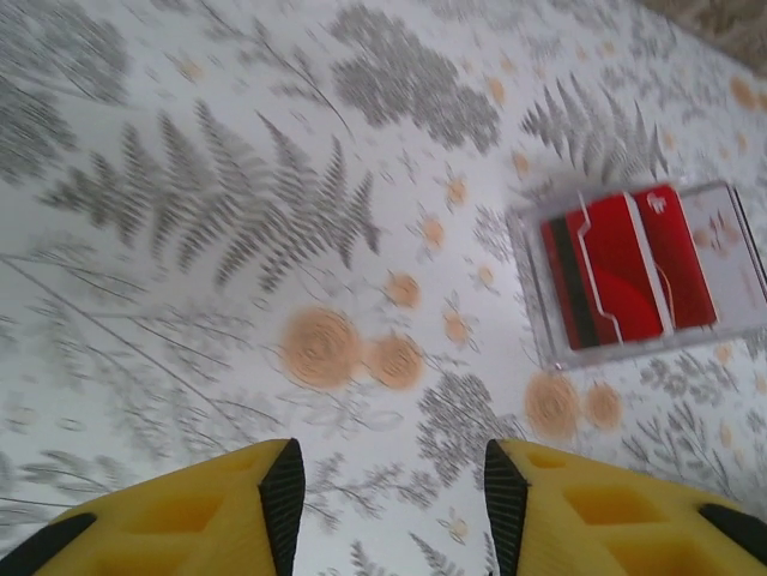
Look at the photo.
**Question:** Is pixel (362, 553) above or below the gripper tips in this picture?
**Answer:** Below

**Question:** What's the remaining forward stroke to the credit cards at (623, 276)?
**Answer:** 0.176 meters

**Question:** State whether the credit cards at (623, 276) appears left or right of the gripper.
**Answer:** Right

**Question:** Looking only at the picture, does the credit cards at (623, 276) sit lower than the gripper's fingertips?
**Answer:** No

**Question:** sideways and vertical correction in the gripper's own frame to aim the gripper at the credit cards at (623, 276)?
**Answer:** Right by 0.134 meters / down by 0.039 meters

